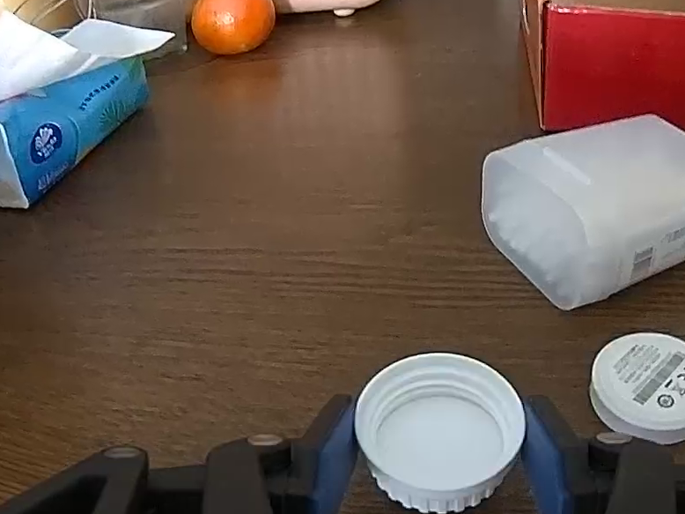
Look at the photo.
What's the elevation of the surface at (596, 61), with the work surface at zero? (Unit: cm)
4.3 centimeters

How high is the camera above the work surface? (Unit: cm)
15.8 centimeters

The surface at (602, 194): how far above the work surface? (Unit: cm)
3.9 centimeters

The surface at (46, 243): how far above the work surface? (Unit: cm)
0.0 centimeters

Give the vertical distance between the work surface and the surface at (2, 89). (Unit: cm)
6.4 centimeters

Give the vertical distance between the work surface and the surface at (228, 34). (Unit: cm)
2.2 centimeters

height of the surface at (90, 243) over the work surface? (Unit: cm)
0.0 centimeters

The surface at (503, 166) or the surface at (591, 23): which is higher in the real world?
the surface at (591, 23)

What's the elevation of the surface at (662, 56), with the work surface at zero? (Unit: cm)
4.8 centimeters

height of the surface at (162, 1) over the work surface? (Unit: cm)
5.0 centimeters

